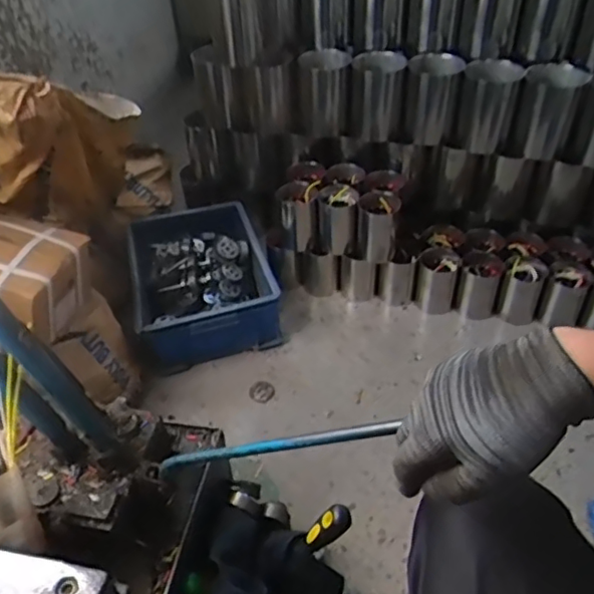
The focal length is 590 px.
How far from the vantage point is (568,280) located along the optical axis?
1239 mm

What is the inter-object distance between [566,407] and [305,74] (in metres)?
1.052

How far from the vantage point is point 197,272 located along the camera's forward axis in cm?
130.3

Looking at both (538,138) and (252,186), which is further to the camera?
(252,186)

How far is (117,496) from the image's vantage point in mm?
668

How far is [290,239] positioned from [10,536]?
33.70 inches

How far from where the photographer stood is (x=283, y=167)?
138.2cm

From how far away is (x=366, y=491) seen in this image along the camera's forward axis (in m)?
1.014

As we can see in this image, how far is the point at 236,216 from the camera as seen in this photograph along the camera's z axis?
1.413 meters

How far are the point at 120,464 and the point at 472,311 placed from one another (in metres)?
0.853

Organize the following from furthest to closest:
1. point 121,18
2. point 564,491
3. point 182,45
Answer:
point 182,45 > point 121,18 > point 564,491

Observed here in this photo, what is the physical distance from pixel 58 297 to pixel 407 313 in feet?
2.402

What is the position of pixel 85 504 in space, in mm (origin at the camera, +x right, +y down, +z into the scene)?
(-237, 233, 660)

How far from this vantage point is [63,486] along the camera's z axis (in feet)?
2.209

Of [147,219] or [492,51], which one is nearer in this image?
[492,51]

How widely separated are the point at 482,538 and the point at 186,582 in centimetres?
40.1

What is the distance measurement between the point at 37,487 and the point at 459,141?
991mm

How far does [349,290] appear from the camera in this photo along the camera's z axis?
4.452 ft

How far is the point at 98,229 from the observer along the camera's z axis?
1313mm

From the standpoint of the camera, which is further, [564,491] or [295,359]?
[295,359]

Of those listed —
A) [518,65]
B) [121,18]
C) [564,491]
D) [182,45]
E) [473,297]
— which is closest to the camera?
[564,491]

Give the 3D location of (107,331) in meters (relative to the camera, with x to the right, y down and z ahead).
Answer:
(-0.364, 0.067, 1.133)

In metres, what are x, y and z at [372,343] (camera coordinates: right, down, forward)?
(0.164, 0.101, 1.272)
